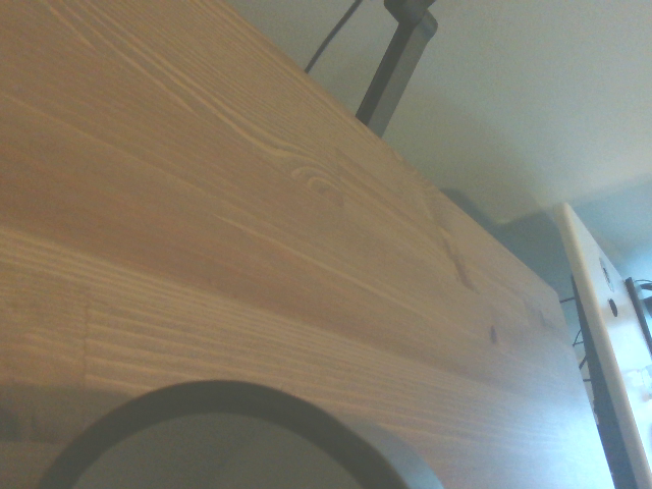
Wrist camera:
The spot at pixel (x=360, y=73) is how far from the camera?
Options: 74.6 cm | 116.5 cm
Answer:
74.6 cm
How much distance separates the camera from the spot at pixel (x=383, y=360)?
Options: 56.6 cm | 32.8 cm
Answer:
32.8 cm
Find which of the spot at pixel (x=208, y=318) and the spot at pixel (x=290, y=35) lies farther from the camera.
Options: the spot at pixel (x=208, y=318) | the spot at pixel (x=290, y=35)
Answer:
the spot at pixel (x=290, y=35)
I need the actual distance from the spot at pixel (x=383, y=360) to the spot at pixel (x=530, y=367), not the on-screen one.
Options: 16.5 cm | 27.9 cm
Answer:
27.9 cm
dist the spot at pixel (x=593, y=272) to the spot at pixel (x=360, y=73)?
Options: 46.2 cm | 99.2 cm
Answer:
46.2 cm
